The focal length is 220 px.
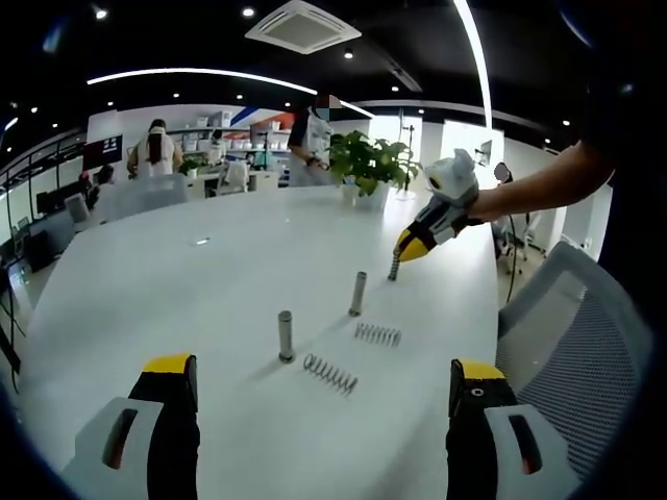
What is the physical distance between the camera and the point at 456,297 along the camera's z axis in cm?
32.4

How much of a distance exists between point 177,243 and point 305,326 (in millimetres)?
404

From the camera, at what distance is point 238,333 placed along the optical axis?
0.731ft

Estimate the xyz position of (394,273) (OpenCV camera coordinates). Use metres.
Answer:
(0.109, 0.024, 0.364)

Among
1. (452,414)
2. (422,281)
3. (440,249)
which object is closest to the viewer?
(452,414)

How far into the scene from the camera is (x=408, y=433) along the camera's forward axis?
0.129 metres

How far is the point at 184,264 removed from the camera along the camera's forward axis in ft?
1.161

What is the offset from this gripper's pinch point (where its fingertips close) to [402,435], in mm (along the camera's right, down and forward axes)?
(55, 83, 12)

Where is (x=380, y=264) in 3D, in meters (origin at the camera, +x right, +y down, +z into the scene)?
(0.098, 0.009, 0.419)

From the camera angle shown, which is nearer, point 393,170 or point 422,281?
point 422,281

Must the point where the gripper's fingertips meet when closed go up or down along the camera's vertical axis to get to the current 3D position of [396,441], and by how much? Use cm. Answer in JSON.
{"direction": "down", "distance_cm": 8.4}

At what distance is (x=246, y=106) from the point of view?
13.305 ft

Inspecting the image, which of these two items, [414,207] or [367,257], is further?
[414,207]

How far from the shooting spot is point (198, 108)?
3.468 meters

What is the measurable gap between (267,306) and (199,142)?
17.254 feet

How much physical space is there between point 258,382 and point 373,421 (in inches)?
4.16

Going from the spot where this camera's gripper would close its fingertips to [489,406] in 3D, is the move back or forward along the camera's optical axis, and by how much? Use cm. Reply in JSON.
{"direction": "back", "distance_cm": 6.3}

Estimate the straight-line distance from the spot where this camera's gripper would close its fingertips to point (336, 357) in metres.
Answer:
0.102

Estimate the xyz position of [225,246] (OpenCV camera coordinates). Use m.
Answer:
(-0.226, -0.028, 0.440)

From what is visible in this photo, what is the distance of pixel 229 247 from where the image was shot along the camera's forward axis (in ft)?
1.435

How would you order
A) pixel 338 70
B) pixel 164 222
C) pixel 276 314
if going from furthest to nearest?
pixel 338 70, pixel 164 222, pixel 276 314

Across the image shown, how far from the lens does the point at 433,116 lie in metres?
4.149

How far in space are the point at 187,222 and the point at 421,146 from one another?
5.531 metres

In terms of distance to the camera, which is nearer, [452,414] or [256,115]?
[452,414]

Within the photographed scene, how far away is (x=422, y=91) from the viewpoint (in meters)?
3.630

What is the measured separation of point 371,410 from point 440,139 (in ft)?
18.710

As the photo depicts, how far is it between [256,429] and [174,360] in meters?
0.096
